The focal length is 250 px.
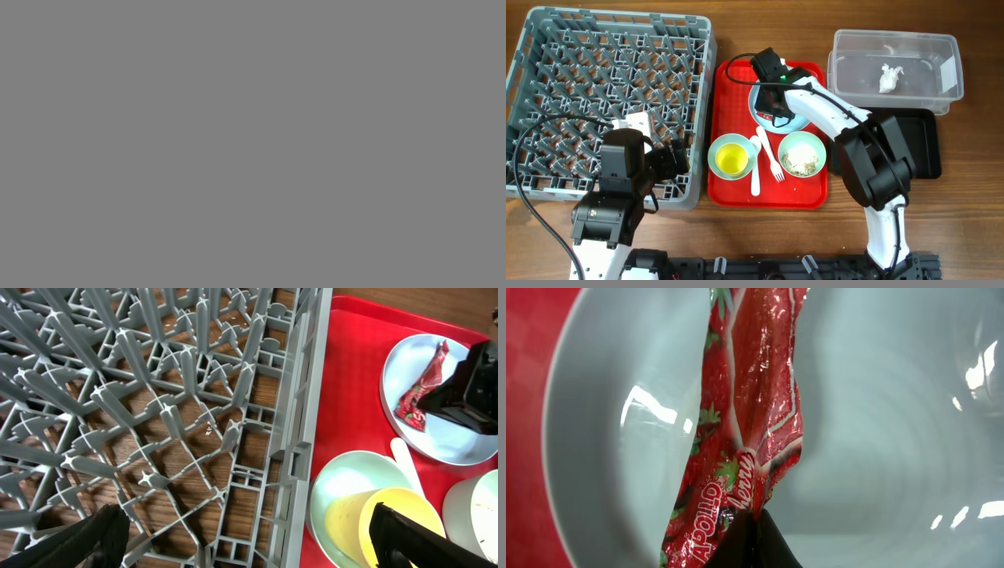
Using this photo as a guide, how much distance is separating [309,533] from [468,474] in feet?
0.760

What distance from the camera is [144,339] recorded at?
287 millimetres

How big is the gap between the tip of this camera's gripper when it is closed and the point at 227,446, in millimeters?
157

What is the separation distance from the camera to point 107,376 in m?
0.274

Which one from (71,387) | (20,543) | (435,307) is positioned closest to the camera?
(20,543)

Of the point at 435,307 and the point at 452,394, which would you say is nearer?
the point at 452,394

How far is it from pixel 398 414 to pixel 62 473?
0.377 m

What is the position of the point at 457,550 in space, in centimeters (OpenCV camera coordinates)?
(5.1, 3.0, 6.1)

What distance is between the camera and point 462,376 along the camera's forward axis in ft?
0.777

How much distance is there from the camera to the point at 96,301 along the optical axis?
0.787 feet

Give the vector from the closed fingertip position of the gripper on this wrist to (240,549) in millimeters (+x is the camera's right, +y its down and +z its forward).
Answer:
(-9, 86, 154)

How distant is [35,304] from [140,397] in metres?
0.148

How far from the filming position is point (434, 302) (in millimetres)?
403

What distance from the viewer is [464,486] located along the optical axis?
291 mm

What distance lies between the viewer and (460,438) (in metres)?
0.333

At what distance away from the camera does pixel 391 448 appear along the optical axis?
313mm

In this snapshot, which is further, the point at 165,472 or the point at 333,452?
the point at 333,452

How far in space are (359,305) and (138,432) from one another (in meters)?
0.339

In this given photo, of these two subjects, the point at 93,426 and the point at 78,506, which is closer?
the point at 78,506

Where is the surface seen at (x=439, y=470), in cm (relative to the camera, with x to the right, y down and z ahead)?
(24.2, 5.3, 31.9)

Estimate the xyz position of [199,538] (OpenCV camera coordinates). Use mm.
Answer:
(-51, 110, 253)

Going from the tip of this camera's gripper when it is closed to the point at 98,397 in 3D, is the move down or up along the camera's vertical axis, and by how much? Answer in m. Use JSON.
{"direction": "up", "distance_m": 0.057}

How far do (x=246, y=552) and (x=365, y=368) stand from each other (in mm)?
277

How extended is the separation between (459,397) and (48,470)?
1.272 feet

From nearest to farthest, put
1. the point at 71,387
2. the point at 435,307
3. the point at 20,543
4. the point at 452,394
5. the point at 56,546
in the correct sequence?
the point at 56,546 → the point at 20,543 → the point at 452,394 → the point at 71,387 → the point at 435,307

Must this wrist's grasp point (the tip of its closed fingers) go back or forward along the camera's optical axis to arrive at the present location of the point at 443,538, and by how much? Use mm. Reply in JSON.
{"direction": "back", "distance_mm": 28}

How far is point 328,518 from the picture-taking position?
0.262 metres
